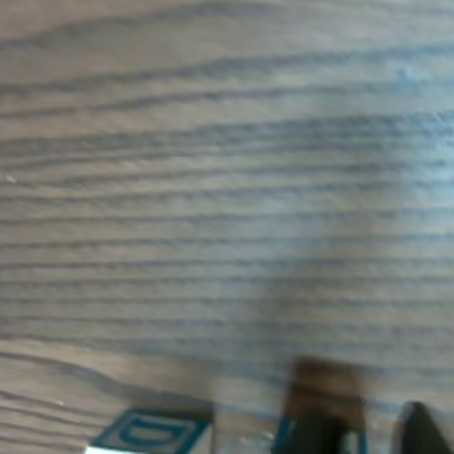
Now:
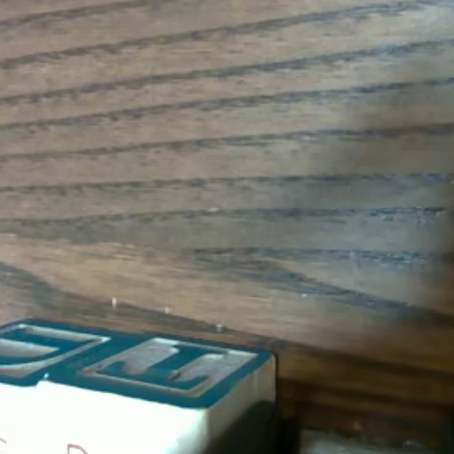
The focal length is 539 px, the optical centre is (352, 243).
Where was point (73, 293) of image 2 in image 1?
[129, 384]
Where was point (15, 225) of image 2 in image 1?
[90, 342]
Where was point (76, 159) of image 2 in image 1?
[138, 305]
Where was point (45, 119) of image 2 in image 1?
[117, 279]
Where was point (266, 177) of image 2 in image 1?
[260, 322]
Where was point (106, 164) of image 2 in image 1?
[158, 309]
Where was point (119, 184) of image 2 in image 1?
[166, 321]
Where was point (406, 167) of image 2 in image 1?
[338, 322]
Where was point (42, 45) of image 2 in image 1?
[119, 236]
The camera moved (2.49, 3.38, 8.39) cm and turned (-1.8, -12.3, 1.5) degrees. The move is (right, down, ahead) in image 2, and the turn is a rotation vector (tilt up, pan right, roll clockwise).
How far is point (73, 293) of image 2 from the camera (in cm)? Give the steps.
In image 1: (129, 384)
Lens distortion: small
Corrected for the turn = (129, 384) rotated by (1.8, 12.3, -1.5) degrees = (260, 362)
Shift in x = 260 − 73 = 187 px
Pixels from centre = 260 − 352 = -92 px
Depth = (focal length × move right − pixels from centre × move ahead) ÷ shift = (539 × 2.49 − (-92) × 8.39) ÷ 187 = (1342.11 − (-771.88)) ÷ 187 = 2113.99 ÷ 187 = 11.3 cm
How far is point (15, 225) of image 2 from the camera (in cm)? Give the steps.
In image 1: (90, 342)
Lens distortion: small
Corrected for the turn = (90, 342) rotated by (1.8, 12.3, -1.5) degrees = (224, 323)
Shift in x = 224 − 15 = 209 px
Pixels from centre = 224 − 352 = -128 px
Depth = (focal length × move right − pixels from centre × move ahead) ÷ shift = (539 × 2.49 − (-128) × 8.39) ÷ 209 = (1342.11 − (-1073.92)) ÷ 209 = 2416.03 ÷ 209 = 11.6 cm
